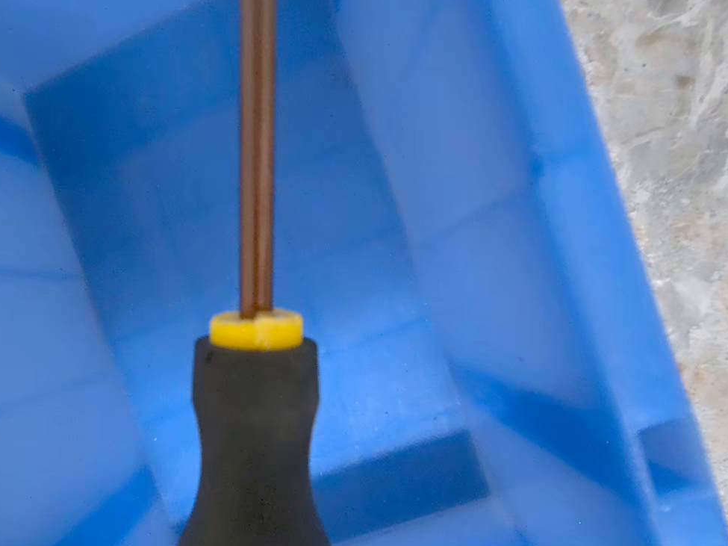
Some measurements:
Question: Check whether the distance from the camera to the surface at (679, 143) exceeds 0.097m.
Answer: Yes

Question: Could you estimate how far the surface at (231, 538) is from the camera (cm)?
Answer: ~6.6cm

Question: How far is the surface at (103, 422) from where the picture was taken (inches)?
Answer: ~6.5in

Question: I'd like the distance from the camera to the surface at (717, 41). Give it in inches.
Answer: ~7.9in

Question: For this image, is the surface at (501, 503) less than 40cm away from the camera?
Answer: Yes

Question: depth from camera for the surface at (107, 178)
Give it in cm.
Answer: ~18.9cm

